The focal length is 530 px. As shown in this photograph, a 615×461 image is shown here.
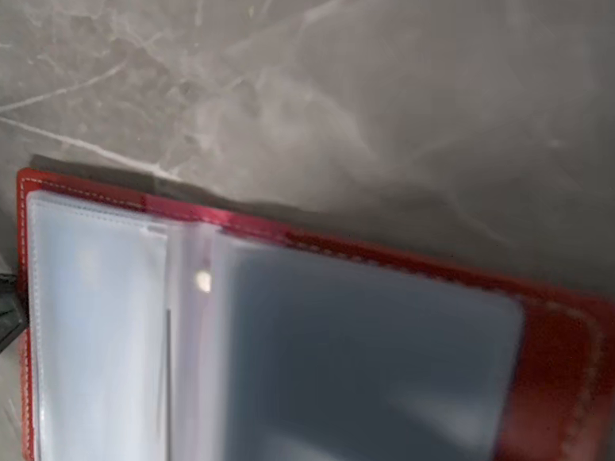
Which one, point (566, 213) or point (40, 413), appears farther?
point (40, 413)

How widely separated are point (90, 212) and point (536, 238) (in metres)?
0.104

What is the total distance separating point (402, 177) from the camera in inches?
4.34

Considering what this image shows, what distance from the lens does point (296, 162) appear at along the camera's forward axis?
0.119 metres

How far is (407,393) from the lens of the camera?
0.362ft

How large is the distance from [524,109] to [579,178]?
0.013 m

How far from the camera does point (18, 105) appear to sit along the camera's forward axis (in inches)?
6.25

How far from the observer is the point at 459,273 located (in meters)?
0.107

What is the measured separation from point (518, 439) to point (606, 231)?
0.034 meters

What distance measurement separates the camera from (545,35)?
0.326ft

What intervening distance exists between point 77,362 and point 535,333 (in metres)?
0.118

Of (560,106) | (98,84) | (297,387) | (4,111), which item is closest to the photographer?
(560,106)

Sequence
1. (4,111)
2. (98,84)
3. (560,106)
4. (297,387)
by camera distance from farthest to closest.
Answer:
(4,111)
(98,84)
(297,387)
(560,106)

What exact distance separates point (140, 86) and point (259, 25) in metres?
0.035

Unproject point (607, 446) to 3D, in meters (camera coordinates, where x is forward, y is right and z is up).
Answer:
(0.101, 0.046, -0.033)

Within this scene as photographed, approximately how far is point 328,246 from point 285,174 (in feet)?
0.057

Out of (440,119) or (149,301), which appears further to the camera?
(149,301)

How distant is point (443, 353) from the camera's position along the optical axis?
0.108 meters

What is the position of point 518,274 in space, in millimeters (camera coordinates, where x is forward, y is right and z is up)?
(104, 33, -8)

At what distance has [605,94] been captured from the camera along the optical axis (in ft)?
0.318

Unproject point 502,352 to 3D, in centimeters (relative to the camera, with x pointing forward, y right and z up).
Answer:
(10.4, 3.1, -2.0)

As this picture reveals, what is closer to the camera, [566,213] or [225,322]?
[566,213]

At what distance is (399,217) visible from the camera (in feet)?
0.366
